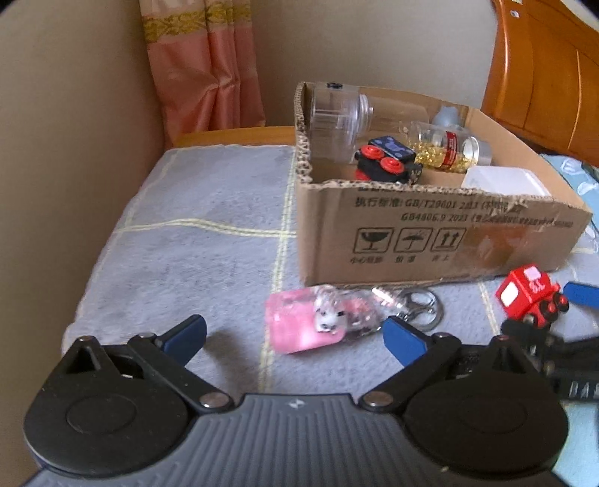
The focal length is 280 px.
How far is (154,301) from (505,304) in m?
0.244

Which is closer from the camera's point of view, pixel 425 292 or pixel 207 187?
pixel 425 292

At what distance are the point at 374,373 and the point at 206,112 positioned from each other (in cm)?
57.5

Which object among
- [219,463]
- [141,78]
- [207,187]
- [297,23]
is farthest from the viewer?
[297,23]

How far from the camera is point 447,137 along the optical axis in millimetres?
234

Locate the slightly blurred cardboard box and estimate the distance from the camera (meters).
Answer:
(431,232), 0.141 meters

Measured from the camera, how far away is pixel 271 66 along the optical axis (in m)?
0.712

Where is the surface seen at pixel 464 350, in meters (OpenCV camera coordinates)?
(0.060, 0.035, 0.081)

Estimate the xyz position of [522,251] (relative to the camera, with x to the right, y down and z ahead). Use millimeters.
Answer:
(164, -1, 154)

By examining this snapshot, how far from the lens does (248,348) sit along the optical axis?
0.149 meters

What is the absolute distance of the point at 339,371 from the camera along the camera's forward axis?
0.140 meters

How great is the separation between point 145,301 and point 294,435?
15.2 cm

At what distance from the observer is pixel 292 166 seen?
27.4 centimetres

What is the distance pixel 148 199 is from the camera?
0.241m

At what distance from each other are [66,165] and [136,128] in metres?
0.213

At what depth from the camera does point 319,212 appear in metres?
0.129

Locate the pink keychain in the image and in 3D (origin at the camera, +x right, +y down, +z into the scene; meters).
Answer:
(311, 322), at (0.007, 0.035, 0.137)

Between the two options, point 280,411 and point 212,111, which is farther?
point 212,111

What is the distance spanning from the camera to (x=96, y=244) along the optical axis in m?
0.417
